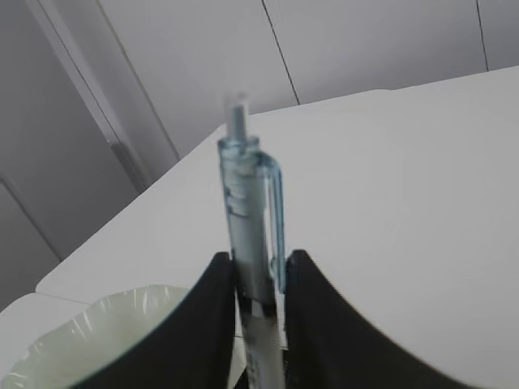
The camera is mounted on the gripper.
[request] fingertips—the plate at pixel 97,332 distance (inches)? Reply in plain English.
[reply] The plate at pixel 97,332 is located 13.5 in from the end effector's fingertips.
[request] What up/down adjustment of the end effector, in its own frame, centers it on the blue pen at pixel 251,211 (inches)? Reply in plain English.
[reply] To line the gripper up with the blue pen at pixel 251,211 in its own frame, it must move 1.0 in up.
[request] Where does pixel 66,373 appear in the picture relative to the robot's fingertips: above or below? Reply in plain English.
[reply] In the picture, pixel 66,373 is below the robot's fingertips.
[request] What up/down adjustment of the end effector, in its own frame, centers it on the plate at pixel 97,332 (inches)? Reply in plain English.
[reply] The up/down move of the end effector in its own frame that lines it up with the plate at pixel 97,332 is 9.0 in down.
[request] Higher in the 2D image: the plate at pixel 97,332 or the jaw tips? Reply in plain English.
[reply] In the 2D image, the jaw tips appear higher than the plate at pixel 97,332.
